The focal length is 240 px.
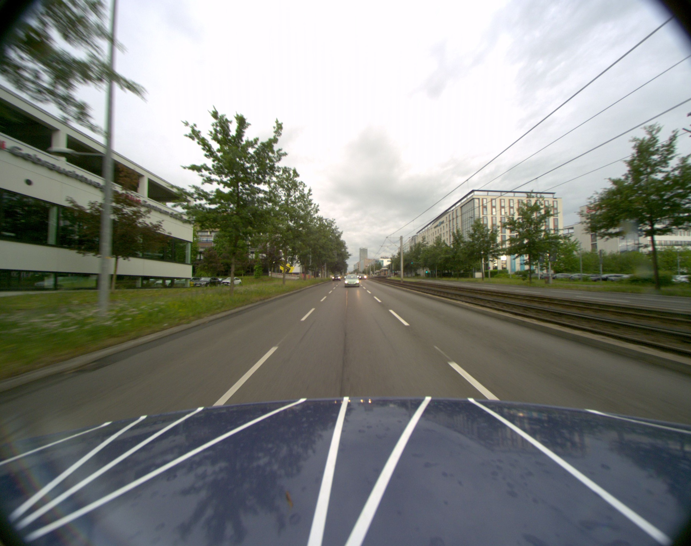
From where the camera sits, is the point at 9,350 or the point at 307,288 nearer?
the point at 9,350

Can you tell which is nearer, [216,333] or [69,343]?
[69,343]

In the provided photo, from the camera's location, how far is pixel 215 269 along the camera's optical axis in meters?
38.1

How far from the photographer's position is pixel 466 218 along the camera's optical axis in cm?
7623

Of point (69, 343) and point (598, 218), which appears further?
point (598, 218)

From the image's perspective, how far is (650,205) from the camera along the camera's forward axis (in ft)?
57.8

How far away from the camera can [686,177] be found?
1523cm

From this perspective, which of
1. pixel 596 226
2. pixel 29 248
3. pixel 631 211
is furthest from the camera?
pixel 596 226

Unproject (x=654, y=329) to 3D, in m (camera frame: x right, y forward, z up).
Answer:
(8.59, 6.78, -1.51)

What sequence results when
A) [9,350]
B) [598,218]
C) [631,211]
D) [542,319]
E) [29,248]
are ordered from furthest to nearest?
[598,218]
[631,211]
[29,248]
[542,319]
[9,350]

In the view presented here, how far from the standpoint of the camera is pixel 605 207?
61.3ft

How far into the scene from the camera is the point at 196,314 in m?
8.90

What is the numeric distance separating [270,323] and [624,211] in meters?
26.4

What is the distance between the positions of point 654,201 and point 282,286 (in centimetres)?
2857

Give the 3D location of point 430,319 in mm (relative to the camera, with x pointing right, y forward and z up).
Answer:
(2884, 8350, -1515)

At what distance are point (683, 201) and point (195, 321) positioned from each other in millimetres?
29880

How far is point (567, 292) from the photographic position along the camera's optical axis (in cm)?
2125

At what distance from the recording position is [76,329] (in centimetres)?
577

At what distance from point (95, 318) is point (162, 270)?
1934 centimetres

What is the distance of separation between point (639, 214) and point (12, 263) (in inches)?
1531

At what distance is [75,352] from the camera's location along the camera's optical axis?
196 inches

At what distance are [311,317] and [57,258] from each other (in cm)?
1669

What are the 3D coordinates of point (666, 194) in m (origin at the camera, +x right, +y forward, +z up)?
(21.75, 16.50, 5.51)
